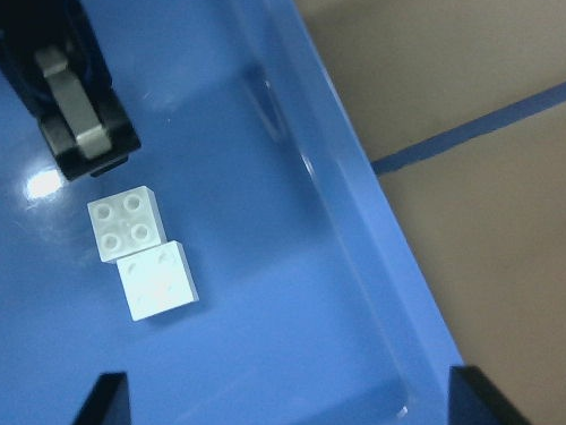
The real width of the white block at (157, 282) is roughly 3.3 cm.
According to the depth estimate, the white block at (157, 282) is 26.0 cm from the camera.
